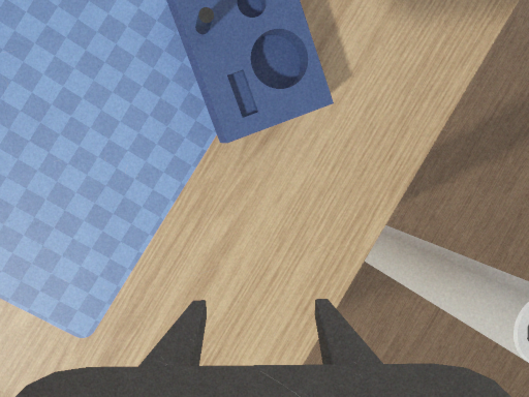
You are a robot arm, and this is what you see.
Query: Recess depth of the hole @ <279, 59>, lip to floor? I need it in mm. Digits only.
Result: 30
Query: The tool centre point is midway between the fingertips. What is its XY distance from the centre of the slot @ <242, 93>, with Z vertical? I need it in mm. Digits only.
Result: 106
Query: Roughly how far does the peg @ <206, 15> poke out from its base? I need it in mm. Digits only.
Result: 46
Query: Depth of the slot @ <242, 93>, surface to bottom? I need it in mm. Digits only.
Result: 10
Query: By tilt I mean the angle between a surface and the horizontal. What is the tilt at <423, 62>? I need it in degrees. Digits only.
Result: 0
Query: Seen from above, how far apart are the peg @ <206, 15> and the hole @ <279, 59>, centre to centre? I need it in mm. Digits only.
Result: 74
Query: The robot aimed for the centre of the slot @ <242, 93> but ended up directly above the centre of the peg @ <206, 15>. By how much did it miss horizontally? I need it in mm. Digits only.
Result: 67
